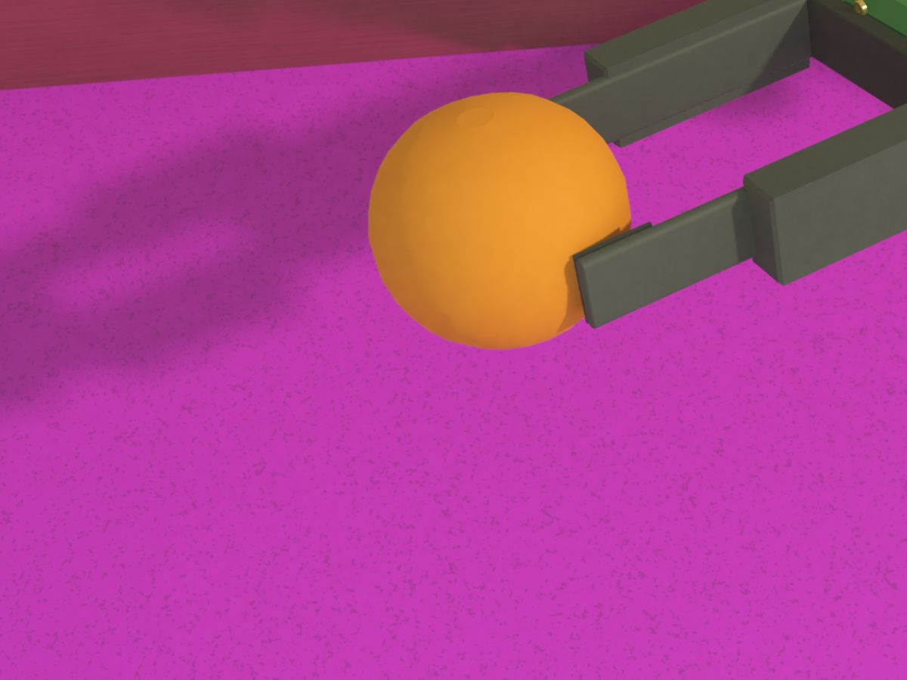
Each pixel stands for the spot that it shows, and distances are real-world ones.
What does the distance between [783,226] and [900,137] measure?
3.9cm

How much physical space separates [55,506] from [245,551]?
0.081 metres

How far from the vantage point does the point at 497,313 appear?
0.428 m

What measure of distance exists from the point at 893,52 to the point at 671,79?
0.065 meters

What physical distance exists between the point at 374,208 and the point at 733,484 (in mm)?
294

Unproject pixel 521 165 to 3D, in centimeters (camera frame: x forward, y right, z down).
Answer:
(42.0, 1.7, -4.4)

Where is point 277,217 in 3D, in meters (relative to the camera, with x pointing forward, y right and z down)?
(0.752, -0.079, -0.055)

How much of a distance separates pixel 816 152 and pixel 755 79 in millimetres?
85

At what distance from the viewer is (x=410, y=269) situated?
430 mm

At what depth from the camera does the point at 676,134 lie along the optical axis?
77.3 centimetres

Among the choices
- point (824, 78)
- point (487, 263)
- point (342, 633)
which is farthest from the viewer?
point (824, 78)

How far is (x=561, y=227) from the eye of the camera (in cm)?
42.1

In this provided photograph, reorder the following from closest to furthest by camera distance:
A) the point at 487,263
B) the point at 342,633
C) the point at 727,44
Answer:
the point at 487,263 → the point at 727,44 → the point at 342,633

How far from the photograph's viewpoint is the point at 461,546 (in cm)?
67.3

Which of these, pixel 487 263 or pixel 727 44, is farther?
pixel 727 44

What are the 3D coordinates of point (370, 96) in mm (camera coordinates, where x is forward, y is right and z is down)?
(786, -39, -114)

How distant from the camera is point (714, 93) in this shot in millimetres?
506

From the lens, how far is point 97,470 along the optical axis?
691mm

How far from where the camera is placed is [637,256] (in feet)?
1.393

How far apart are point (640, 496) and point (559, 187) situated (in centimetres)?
28.6

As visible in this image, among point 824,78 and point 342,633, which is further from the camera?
point 824,78

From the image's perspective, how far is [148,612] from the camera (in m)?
0.660
